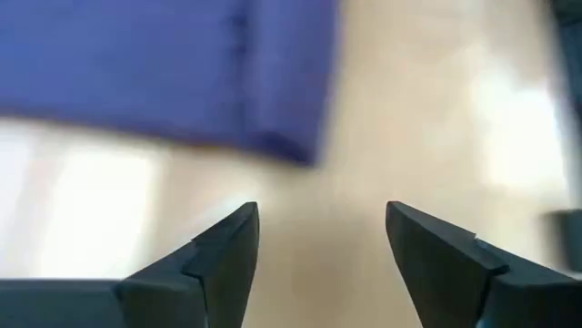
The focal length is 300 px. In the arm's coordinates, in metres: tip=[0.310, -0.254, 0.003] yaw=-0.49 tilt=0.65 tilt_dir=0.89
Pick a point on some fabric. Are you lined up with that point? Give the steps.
Fabric: at (195, 71)
Where the gripper would land if it went straight down: (314, 221)
Gap right in the image ≈ -0.053 m
Gap up in the image ≈ 0.066 m
Image right, in the arm's axes = (cos(yaw), sin(yaw)) = (cos(-0.49), sin(-0.49)) = (0.882, -0.471)
Image up, in the arm's axes = (-sin(yaw), cos(yaw)) = (0.471, 0.882)
Move = gap right * image right + gap up * image up = -0.053 * (0.882, -0.471) + 0.066 * (0.471, 0.882) = (-0.016, 0.083) m
New position = tip + move = (0.310, -0.254) + (-0.016, 0.083) = (0.294, -0.171) m
Length of the move = sqrt((-0.016)^2 + 0.083^2) = 0.085 m
Lined up (within 0.02 m)? 0.085 >= 0.02, so no
